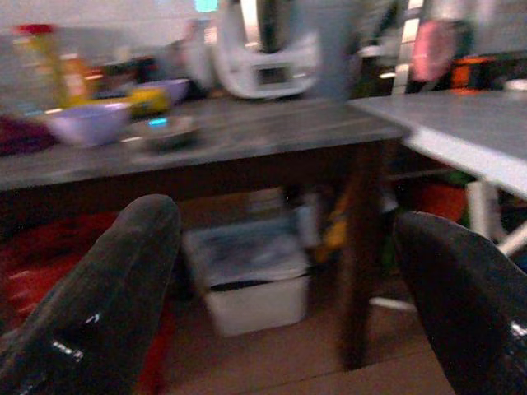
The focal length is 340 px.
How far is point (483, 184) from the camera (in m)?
0.759
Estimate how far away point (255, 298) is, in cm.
98.8
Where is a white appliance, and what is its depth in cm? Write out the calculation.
Pixel: (266, 51)
Edges: (212, 49), (319, 49)
Size in the image = 319 - 212 = 107 px
Real size ~ 29.5 cm
Distance from the camera = focal length * real size / size in the image = 340 * 29.5 / 107 = 93.7 cm
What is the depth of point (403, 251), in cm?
9.6
